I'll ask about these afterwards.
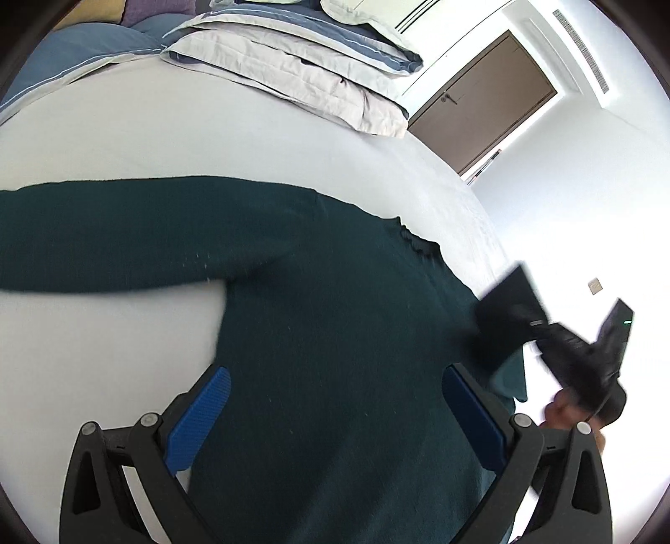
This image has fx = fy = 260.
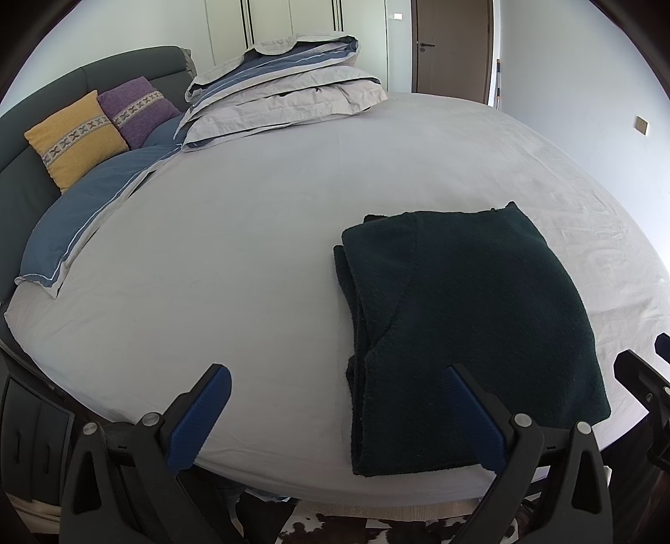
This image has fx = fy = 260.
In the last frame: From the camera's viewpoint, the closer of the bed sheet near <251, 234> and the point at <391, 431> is the point at <391, 431>.
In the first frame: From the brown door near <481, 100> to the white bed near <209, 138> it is 2880 mm.
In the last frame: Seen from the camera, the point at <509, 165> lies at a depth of 442 mm.
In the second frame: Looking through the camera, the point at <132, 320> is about 243 mm away.
